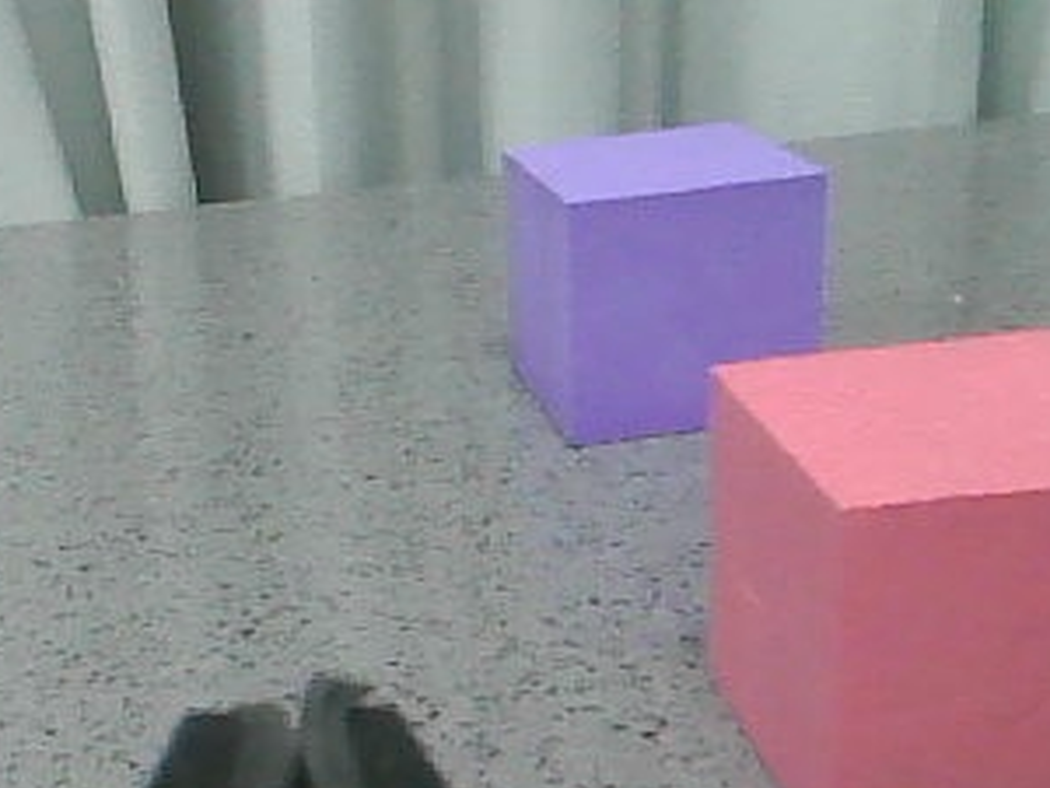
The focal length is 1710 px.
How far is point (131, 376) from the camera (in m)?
0.48
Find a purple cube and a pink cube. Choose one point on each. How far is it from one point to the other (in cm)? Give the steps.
Purple cube: at (670, 253), depth ≈ 39.0 cm
Pink cube: at (988, 579), depth ≈ 23.5 cm
Difference in the image plane ≈ 6.0 cm
Depth difference = 39.0 - 23.5 = 15.5 cm
Straight-line distance = √(difference in the image plane² + depth difference²) = √(6.0² + 15.5²) = 16.6 cm
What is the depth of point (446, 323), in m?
0.49
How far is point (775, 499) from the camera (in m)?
0.26
